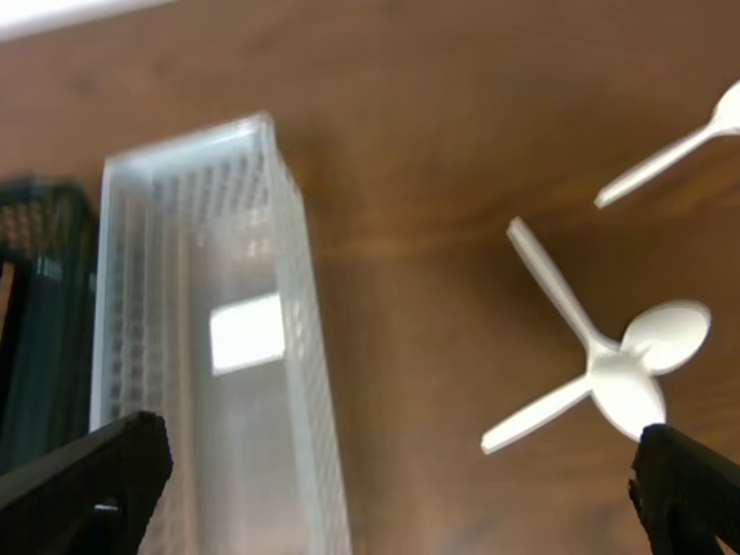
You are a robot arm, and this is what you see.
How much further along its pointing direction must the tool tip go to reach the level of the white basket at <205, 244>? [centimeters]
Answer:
~31.2 cm
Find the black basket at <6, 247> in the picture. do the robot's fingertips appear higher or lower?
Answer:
lower
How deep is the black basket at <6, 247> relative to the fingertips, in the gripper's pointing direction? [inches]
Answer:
~11.5 in
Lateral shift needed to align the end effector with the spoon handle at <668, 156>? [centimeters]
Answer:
19.8 cm right
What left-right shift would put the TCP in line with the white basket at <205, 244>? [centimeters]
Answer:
16.0 cm left
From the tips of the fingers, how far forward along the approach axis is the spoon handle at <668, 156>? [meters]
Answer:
~0.302 m
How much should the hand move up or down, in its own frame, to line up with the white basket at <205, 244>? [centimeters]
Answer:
7.7 cm down
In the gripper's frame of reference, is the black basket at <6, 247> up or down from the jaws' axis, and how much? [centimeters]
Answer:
7.2 cm down
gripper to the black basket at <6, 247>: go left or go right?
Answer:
left
